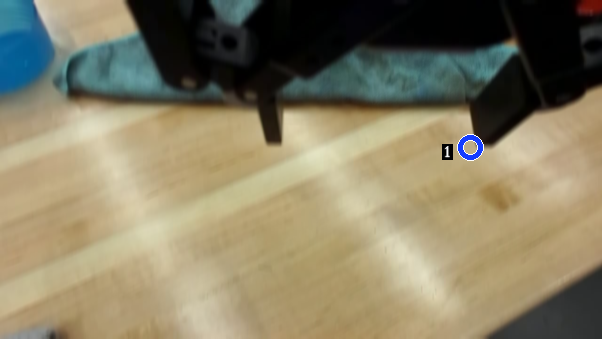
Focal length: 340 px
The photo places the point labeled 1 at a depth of 10.2 in.
